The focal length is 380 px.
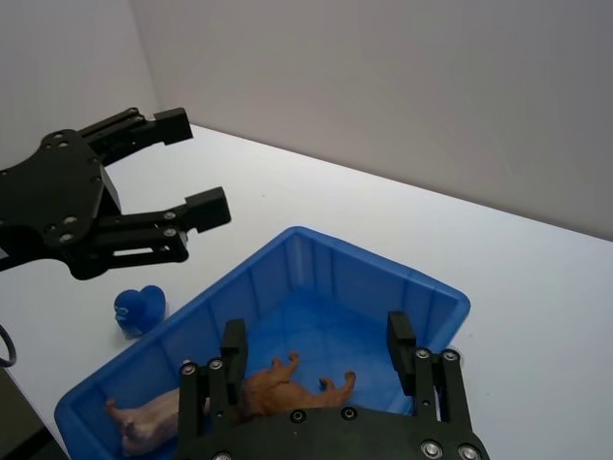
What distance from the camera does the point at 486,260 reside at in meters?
0.418

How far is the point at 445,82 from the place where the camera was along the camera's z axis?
0.460 meters

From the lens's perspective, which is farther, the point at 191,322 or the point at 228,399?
the point at 191,322

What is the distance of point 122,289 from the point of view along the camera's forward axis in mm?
421

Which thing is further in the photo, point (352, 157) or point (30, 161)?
point (352, 157)

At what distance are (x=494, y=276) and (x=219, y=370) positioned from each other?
0.341m

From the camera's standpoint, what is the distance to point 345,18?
49.6 centimetres

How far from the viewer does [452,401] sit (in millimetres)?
133

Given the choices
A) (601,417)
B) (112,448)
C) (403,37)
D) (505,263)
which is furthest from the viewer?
(403,37)

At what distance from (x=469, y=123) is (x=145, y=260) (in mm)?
427

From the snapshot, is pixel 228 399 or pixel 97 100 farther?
pixel 97 100

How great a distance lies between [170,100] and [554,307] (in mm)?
787

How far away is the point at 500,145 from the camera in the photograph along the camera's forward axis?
1.502 feet

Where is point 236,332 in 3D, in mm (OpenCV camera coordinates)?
(-30, 44, 165)

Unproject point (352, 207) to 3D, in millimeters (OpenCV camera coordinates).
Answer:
(62, -31, 518)

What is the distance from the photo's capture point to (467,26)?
0.419 metres

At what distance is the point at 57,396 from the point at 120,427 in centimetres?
11.2

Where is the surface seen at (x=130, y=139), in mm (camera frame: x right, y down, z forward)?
(-102, -52, 220)

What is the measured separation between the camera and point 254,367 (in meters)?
0.326

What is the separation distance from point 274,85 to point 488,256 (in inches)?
16.52

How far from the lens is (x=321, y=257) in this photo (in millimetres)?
364

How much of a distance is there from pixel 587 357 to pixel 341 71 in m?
0.437

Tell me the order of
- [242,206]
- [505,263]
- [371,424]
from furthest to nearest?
[242,206], [505,263], [371,424]
